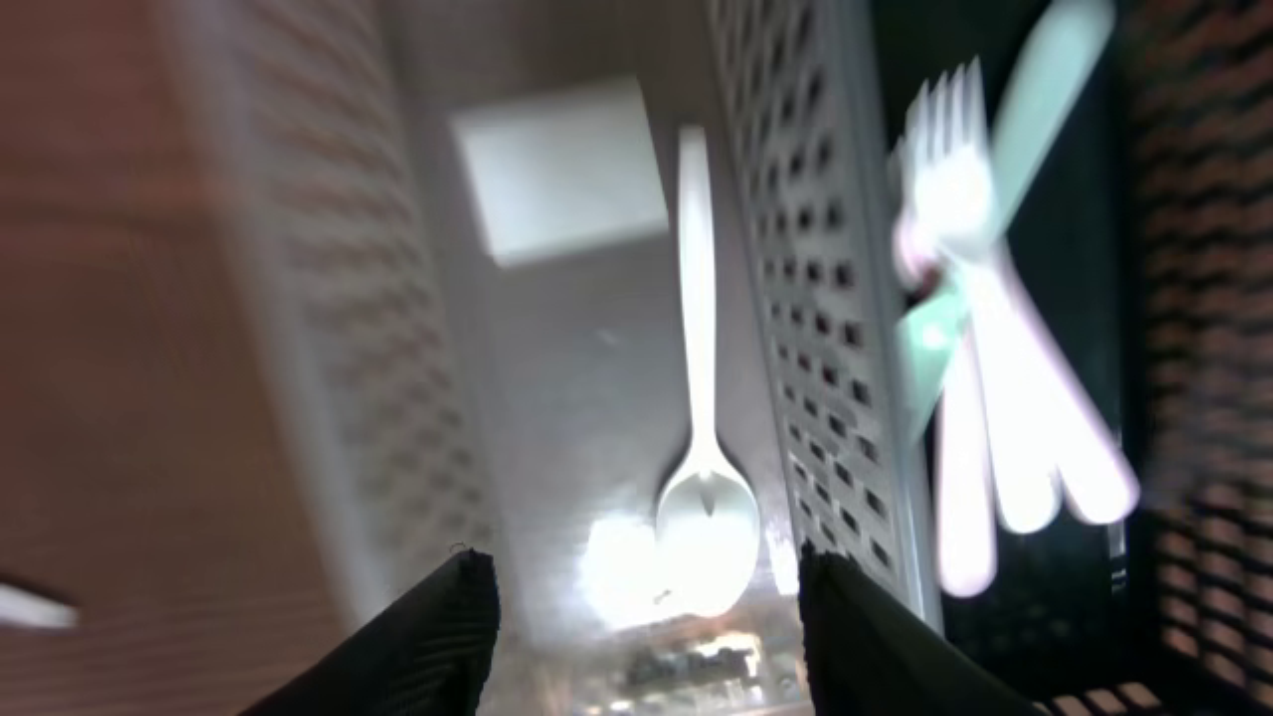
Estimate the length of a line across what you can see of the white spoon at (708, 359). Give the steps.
Physical span ≈ 15.8 cm
Opposite edges: (708, 178), (708, 615)
Span in pixels = 615 − 178 = 437 px
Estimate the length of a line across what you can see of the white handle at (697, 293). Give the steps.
Physical span ≈ 10.9 cm
Opposite edges: (692, 128), (703, 446)
Span in pixels = √((703 − 692)² + (446 − 128)²) = 318 px
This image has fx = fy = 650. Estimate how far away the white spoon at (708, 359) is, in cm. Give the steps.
Depth = focal length × physical span ÷ span in pixels = 650 × 15.8 ÷ 437 = 23.5 cm
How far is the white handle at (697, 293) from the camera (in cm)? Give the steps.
Depth = focal length × physical span ÷ span in pixels = 650 × 10.9 ÷ 318 = 22.3 cm
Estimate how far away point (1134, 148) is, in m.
0.20
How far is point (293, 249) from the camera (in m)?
0.22
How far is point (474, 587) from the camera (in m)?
0.09
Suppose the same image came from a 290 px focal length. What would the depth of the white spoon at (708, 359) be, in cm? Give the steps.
Depth = focal length × physical span ÷ span in pixels = 290 × 15.8 ÷ 437 = 10.5 cm
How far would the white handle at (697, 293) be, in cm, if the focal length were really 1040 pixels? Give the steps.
Depth = focal length × physical span ÷ span in pixels = 1040 × 10.9 ÷ 318 = 35.6 cm
